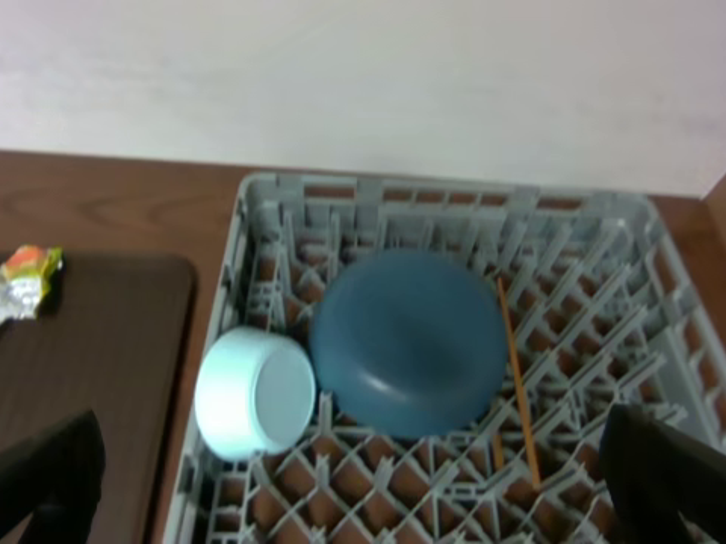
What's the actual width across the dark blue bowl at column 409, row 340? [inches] about 7.3 in
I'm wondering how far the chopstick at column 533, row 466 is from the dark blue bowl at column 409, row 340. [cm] about 17.2 cm
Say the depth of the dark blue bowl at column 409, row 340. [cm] about 44.9 cm
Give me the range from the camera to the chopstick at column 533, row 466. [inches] about 18.3 in
